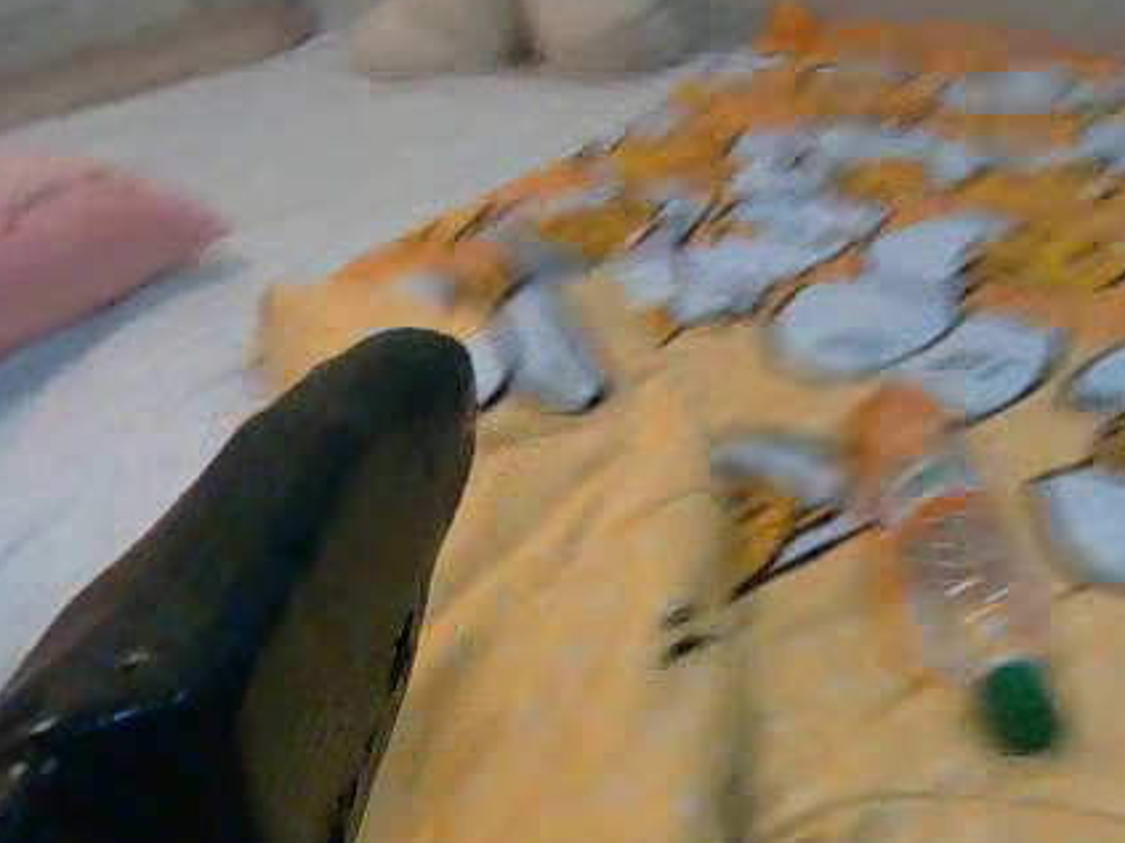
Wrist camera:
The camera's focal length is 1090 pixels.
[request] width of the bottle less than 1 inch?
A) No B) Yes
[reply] A
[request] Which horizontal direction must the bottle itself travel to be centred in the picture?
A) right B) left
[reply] B
